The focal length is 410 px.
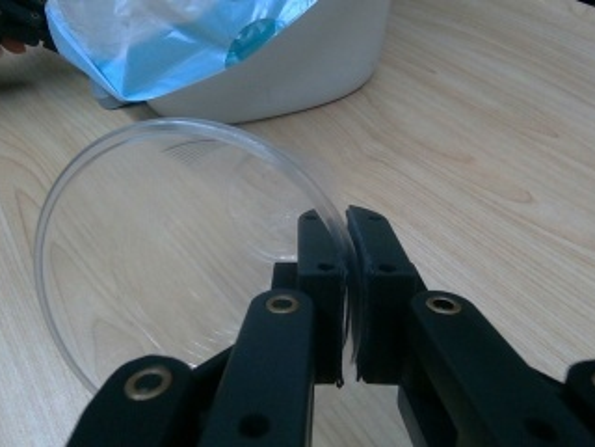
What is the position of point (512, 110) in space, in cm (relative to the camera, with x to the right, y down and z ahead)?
(15.0, -7.9, 28.1)

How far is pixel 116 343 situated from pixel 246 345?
133 millimetres

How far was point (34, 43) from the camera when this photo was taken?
26.6 cm

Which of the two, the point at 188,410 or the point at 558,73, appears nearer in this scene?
the point at 188,410

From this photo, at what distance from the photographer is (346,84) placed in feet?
0.92

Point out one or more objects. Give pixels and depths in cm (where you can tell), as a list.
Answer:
- bin (296, 64): 24.9 cm
- clear round plastic lid (175, 243)

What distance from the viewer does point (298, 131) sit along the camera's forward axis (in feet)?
0.89

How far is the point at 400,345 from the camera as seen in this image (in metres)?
0.08

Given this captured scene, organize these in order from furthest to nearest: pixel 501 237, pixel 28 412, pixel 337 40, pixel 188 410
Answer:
1. pixel 337 40
2. pixel 501 237
3. pixel 28 412
4. pixel 188 410

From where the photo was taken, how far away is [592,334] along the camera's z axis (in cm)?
18.6

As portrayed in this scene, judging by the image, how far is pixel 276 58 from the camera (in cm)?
24.0

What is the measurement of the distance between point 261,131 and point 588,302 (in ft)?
0.69

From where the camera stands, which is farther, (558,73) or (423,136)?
(558,73)

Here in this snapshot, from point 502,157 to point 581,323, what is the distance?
0.11m

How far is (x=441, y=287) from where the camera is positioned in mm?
202

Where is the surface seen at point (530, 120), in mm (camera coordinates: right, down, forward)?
(160, -71, 275)

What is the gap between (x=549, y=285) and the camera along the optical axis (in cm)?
20.1

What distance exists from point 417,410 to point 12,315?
0.20 meters
